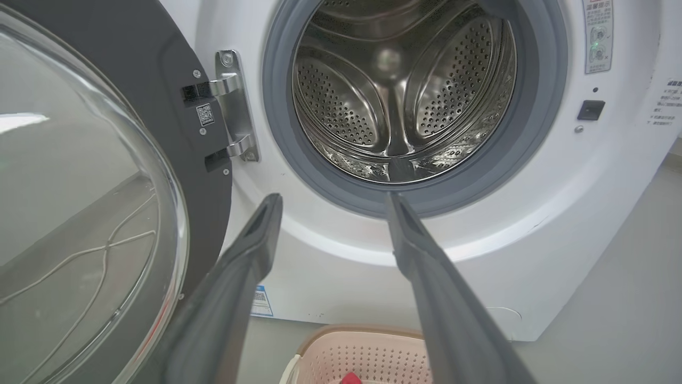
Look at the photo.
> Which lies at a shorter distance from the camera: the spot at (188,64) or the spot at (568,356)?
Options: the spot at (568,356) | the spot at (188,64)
the spot at (188,64)
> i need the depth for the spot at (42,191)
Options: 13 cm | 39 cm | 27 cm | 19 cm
19 cm
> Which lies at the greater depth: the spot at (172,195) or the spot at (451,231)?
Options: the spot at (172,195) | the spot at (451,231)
the spot at (451,231)
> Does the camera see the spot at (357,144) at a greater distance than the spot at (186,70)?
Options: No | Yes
Yes
